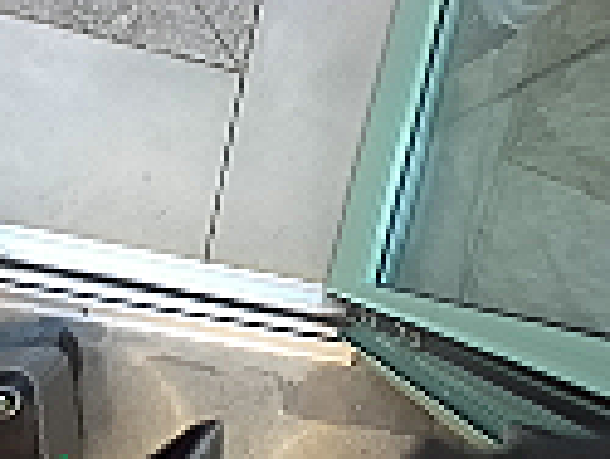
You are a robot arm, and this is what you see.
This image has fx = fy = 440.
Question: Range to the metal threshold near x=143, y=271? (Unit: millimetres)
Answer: It's roughly 1093 mm from the lens.

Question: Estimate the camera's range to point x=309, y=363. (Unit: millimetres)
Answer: The camera is 1173 mm from point x=309, y=363.

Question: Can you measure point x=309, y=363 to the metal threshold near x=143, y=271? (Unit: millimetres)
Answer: Around 490 mm.

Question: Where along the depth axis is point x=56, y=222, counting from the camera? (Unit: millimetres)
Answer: Estimated at 1059 mm.

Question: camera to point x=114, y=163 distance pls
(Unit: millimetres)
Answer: 1083 mm, roughly.

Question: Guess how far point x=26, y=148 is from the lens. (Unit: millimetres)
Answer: About 1047 mm from the camera.

